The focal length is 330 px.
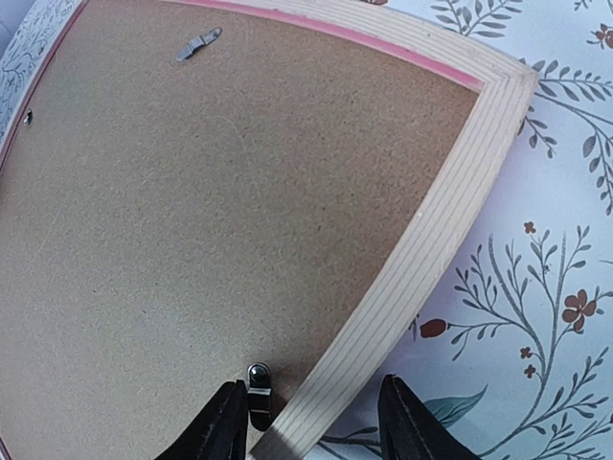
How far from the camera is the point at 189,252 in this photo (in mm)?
118

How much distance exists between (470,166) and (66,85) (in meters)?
0.255

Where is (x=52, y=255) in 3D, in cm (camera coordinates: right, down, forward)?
(-14.7, 1.6, 14.8)

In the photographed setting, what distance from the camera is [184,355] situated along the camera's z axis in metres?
0.112

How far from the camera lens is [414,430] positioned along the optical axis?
63 millimetres

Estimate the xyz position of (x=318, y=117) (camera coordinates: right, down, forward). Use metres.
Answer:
(0.004, -0.039, 0.111)

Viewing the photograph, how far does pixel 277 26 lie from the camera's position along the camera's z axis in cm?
12.4

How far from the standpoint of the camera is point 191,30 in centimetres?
14.2

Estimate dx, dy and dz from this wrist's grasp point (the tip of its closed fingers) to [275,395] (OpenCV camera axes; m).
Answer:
(-0.012, 0.004, 0.007)

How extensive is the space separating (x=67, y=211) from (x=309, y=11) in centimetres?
16.1

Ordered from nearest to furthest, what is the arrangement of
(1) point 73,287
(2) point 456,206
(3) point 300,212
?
(2) point 456,206
(3) point 300,212
(1) point 73,287

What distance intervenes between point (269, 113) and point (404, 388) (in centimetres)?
10.4

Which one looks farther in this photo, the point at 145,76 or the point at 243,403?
the point at 145,76

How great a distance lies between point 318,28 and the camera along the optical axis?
117 millimetres

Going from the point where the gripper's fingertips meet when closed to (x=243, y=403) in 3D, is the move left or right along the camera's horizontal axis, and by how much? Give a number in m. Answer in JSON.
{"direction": "left", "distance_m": 0.022}

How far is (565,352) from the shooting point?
3.05 inches

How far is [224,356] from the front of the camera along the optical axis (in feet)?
0.354

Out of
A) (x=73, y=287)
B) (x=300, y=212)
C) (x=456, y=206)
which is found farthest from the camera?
(x=73, y=287)

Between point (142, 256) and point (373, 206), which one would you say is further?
point (142, 256)

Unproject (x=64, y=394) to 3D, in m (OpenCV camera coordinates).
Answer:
(-0.138, 0.094, 0.133)

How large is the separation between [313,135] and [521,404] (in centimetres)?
11.6

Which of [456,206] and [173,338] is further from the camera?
[173,338]

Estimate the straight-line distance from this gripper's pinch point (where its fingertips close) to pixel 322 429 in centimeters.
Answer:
1.2

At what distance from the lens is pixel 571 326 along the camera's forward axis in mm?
78

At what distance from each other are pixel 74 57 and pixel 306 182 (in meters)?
0.227

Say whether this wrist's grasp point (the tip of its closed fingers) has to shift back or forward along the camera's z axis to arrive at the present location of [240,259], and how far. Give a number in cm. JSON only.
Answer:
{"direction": "forward", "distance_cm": 1.8}

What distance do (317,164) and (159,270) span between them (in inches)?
2.94
